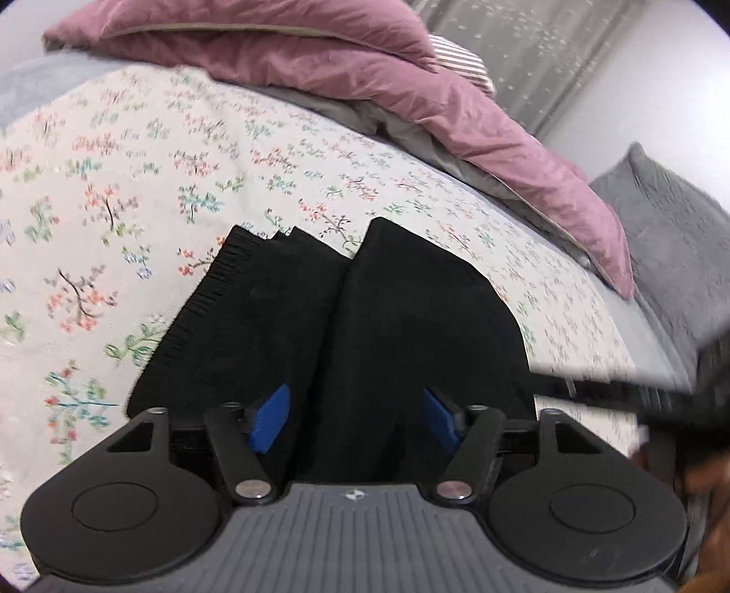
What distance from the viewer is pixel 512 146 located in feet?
2.160

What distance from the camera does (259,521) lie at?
0.051 m

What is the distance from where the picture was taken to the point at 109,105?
29.5cm

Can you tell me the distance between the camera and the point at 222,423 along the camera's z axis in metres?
0.084

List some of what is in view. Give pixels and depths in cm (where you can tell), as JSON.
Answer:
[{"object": "floral bedspread", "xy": [137, 183], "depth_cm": 24.2}, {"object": "pink duvet", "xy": [320, 59], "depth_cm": 50.3}, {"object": "grey curtain", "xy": [525, 50], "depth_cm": 155.8}, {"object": "grey pillow", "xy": [671, 237]}]

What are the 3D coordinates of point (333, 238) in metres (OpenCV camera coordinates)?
(-0.020, -0.071, 0.315)

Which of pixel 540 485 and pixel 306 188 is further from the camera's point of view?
pixel 306 188

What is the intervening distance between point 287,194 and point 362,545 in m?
0.335

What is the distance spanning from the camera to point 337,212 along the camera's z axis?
1.154ft

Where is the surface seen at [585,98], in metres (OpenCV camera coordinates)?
(1.720, -1.609, 1.704)

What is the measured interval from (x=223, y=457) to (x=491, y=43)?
2526 millimetres

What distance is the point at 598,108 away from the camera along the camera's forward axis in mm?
1588

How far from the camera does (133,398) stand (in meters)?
0.141

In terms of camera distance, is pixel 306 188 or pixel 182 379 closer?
pixel 182 379

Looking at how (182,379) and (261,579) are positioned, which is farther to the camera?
(182,379)

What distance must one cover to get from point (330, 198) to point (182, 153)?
0.573 ft

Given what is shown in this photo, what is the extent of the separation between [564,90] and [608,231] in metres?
1.801

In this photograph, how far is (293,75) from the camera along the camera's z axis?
1.675 ft
